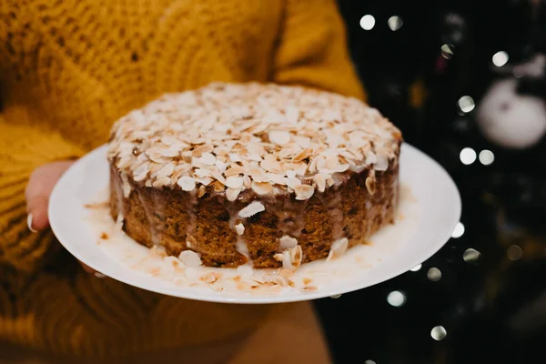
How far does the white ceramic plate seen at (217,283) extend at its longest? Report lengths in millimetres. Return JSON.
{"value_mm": 270}

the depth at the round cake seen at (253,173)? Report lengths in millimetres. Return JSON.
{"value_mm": 517}

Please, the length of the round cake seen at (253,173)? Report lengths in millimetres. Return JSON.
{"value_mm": 202}

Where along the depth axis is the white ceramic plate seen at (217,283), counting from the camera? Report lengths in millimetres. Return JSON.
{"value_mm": 504}

